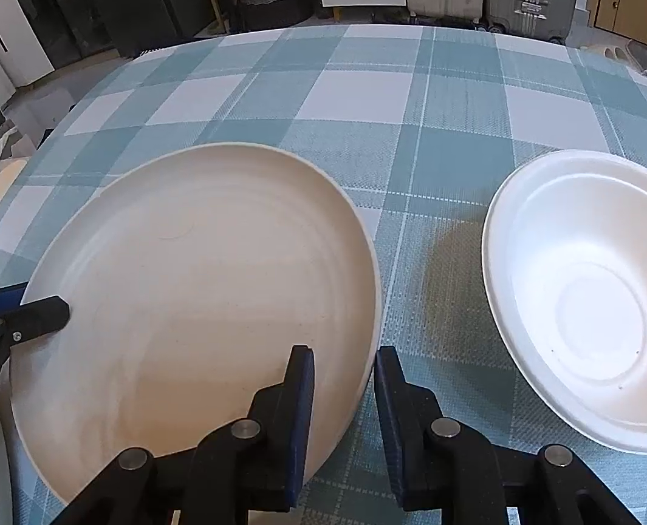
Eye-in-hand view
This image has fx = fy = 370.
From the viewpoint of this photo, point (52, 105) is 185.8 cm away.
Comparing point (121, 304) and point (337, 374), the smaller distance from the camera belongs to point (337, 374).
Measured from the camera, point (358, 491) is 13.0 cm away.
Point (129, 379) is at a depth of 16.7 cm.
The image puts point (613, 232) at a depth of 15.3 cm.
The depth at point (550, 94) is 24.4 cm.
